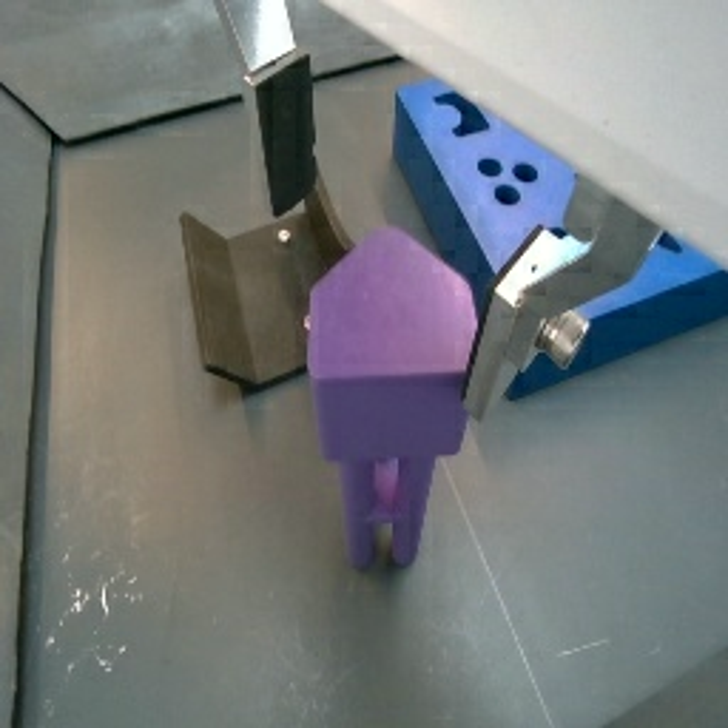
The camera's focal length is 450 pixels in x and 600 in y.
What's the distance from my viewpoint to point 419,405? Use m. Roughly 0.143 m.
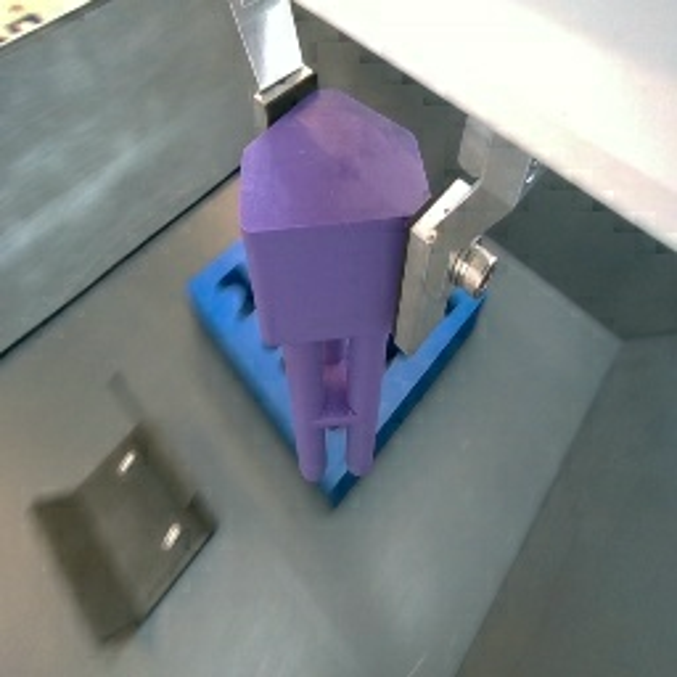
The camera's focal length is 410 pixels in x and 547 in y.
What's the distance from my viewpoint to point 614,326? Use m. Roughly 0.465 m.
